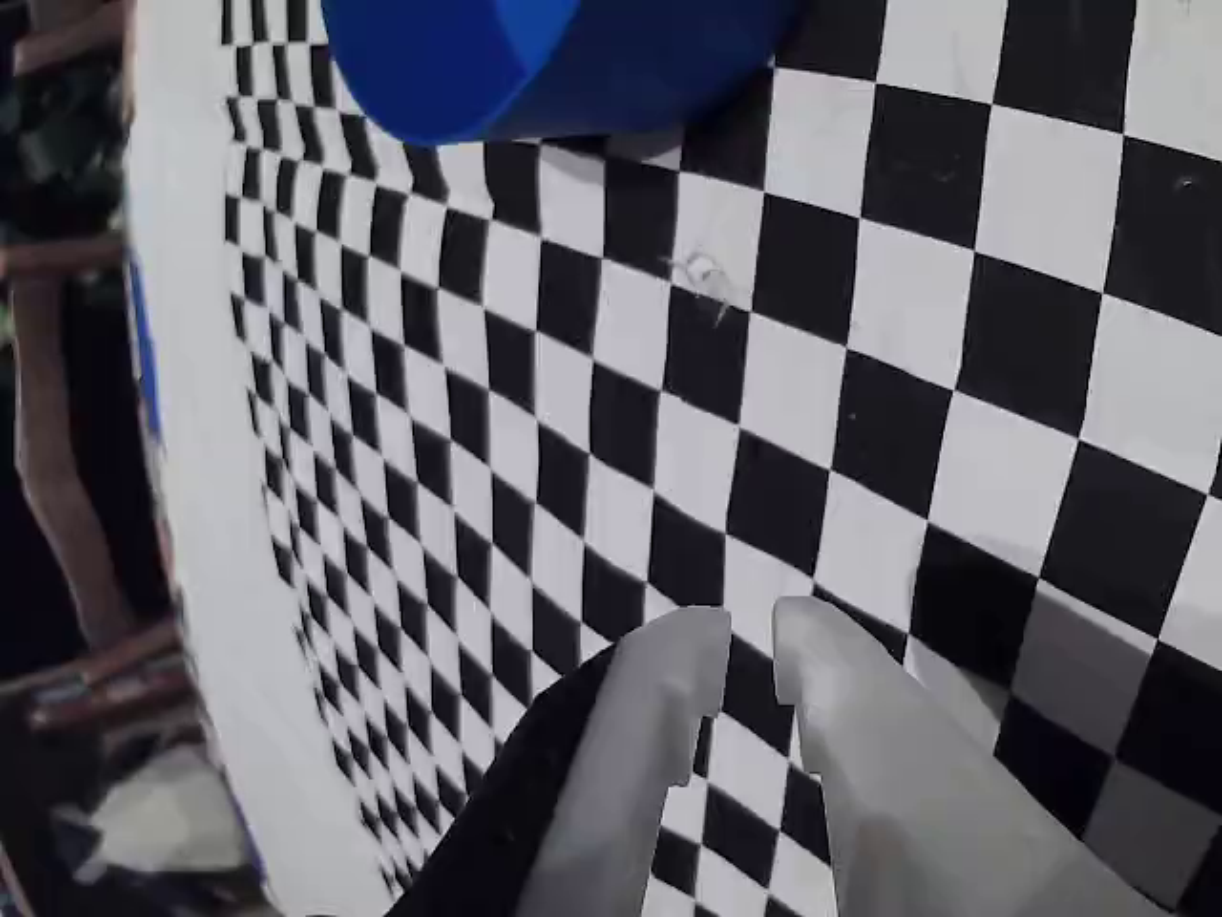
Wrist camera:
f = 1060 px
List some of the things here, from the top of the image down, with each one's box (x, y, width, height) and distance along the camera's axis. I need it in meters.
- blue plastic cup: [323, 0, 475, 145]; 0.180 m
- brown wooden chair: [0, 0, 136, 648]; 0.679 m

